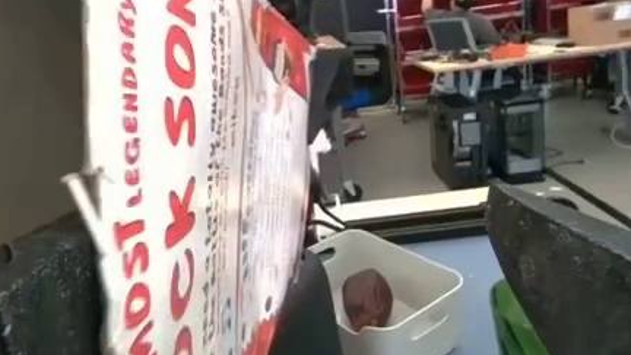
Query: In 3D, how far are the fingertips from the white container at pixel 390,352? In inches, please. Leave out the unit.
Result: 16.8
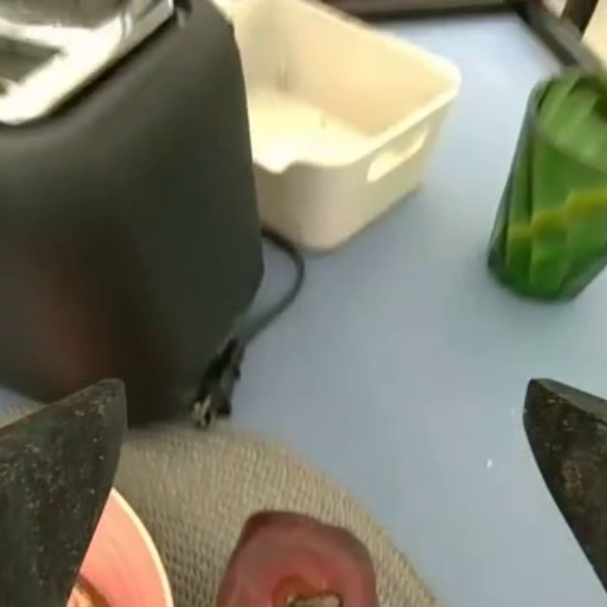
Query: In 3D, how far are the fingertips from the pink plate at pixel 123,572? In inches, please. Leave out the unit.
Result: 6.9
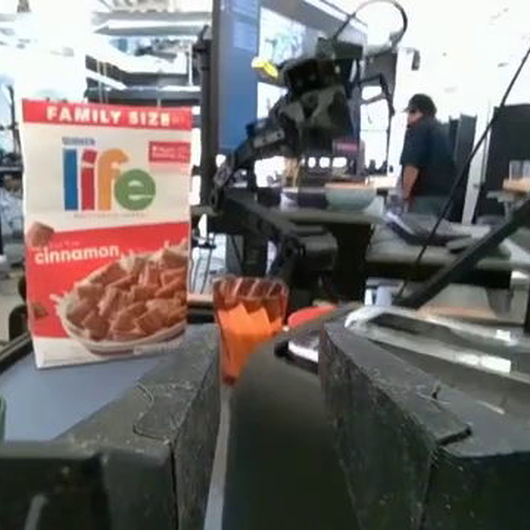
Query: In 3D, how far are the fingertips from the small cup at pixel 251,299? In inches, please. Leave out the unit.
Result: 16.4
